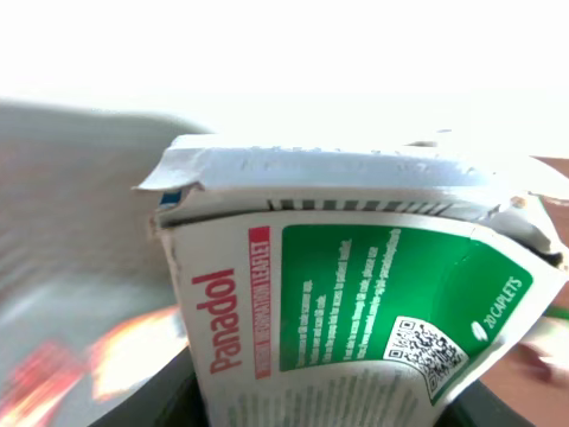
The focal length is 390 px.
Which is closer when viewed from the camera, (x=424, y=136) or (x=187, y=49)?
(x=187, y=49)

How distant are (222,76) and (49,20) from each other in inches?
8.14

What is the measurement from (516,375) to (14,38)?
754 millimetres

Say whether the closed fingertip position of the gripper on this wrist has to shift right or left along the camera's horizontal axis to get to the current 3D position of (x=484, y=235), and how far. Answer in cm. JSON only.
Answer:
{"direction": "right", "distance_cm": 2.1}

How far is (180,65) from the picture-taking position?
0.533 metres

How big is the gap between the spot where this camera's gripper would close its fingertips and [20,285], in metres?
0.432

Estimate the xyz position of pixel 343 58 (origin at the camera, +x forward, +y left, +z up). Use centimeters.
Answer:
(51.9, -8.1, 21.1)

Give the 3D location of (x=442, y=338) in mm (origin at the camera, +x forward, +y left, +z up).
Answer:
(61, -26, -21)

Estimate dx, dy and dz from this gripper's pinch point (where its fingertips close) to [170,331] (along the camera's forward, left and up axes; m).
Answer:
(0.323, 0.128, -0.091)

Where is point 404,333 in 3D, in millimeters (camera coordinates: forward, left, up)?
(62, -20, -20)

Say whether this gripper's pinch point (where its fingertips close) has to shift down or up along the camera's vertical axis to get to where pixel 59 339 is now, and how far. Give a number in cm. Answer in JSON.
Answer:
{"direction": "down", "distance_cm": 9.8}

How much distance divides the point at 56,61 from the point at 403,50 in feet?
1.501

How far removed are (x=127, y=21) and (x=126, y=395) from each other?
1.384 ft

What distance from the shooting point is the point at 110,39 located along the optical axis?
50.2 cm

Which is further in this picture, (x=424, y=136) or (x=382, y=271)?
(x=424, y=136)

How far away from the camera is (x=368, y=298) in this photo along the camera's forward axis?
6.0cm

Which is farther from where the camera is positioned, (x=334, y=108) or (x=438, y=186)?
(x=334, y=108)

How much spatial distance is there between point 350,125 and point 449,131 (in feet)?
0.560

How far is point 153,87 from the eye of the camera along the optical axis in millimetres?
562

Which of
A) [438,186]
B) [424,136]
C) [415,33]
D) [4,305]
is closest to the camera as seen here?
[438,186]

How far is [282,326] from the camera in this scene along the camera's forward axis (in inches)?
2.41

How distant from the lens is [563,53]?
0.504 m

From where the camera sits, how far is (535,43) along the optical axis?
19.37 inches

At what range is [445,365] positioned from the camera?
62 millimetres

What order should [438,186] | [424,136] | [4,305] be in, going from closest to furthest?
[438,186] < [4,305] < [424,136]

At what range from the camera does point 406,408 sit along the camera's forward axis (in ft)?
0.223

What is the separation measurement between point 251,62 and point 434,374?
52.3cm
